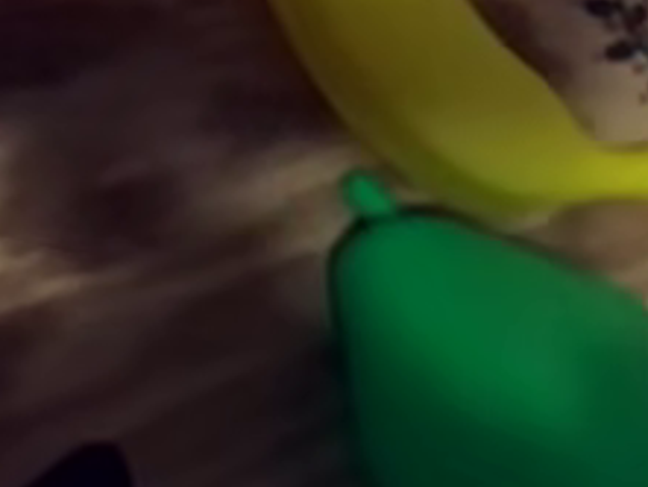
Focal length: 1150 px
the surface at (332, 60) to the surface at (464, 456) straight line: 3.0 inches
the surface at (414, 379) to the surface at (397, 171) straight line: 2.4 inches
the surface at (631, 250) to the surface at (277, 86) straight line: 3.2 inches
the surface at (631, 250) vs the surface at (414, 379) nearer: The surface at (414, 379)
closer one (the surface at (397, 171), the surface at (453, 271)): The surface at (453, 271)
camera depth of the surface at (332, 60): 8.3 inches
